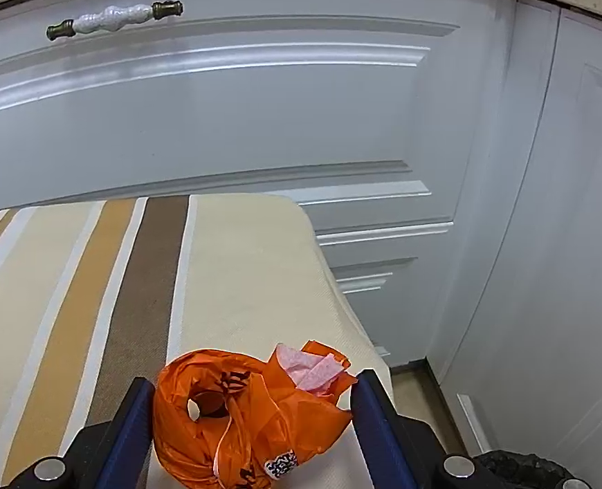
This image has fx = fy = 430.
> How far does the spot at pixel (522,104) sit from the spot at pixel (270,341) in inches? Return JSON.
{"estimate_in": 16.5}
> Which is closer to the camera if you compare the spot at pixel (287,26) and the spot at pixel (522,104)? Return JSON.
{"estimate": "spot at pixel (287,26)"}
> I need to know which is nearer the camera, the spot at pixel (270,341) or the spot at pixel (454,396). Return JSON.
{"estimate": "spot at pixel (270,341)"}
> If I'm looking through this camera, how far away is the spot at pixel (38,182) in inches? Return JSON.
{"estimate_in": 14.7}
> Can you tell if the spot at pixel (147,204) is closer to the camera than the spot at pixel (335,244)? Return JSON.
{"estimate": true}
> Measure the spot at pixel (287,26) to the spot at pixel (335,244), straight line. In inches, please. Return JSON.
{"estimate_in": 10.7}
